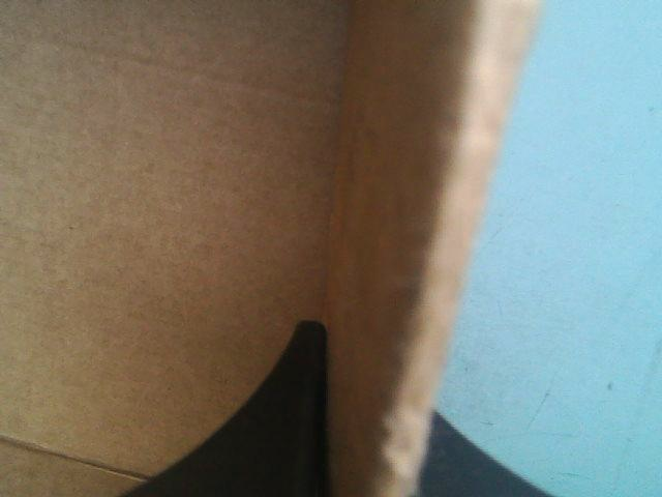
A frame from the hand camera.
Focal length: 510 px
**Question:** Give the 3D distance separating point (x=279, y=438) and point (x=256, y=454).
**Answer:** 5 millimetres

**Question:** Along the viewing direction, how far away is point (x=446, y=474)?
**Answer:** 64 millimetres.

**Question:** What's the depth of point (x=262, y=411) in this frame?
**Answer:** Roughly 80 millimetres from the viewpoint.

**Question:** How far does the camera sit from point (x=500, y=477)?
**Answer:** Its depth is about 64 millimetres.

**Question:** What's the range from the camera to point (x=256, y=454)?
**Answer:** Point (x=256, y=454) sits about 68 millimetres away.

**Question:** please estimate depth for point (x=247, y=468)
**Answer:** Point (x=247, y=468) sits about 64 millimetres away.

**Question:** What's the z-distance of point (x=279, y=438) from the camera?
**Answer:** About 73 millimetres.

